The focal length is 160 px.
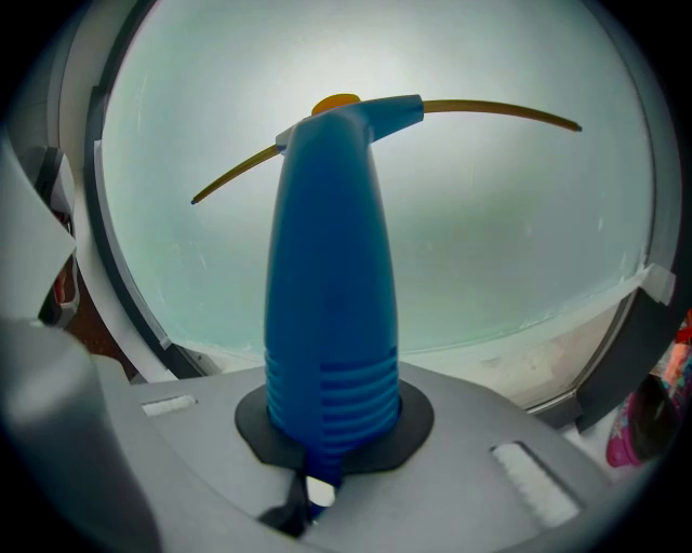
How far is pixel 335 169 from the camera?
0.051 metres

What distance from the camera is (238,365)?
853 millimetres

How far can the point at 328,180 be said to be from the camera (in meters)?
0.050

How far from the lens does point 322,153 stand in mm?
51

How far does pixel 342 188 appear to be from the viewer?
0.051 metres

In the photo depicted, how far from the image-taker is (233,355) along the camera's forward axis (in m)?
0.312

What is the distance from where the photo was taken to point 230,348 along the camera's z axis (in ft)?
0.975
